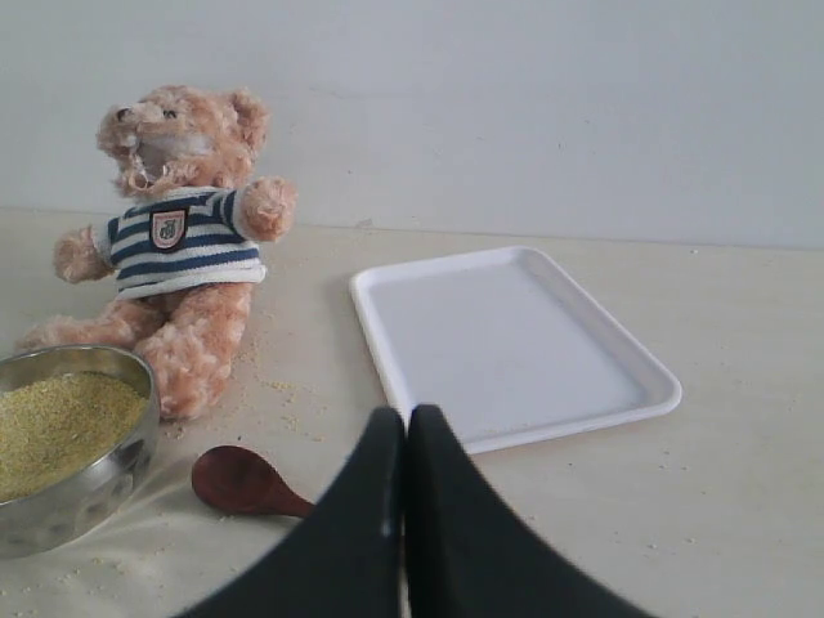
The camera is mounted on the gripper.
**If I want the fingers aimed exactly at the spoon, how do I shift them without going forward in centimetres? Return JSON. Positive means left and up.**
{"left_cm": 9.9, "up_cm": -16.9}

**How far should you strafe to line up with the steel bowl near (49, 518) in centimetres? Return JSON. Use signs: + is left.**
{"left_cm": 17.3}

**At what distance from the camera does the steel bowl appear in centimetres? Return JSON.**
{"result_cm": 31.2}

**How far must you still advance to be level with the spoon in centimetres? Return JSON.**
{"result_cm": 21.0}

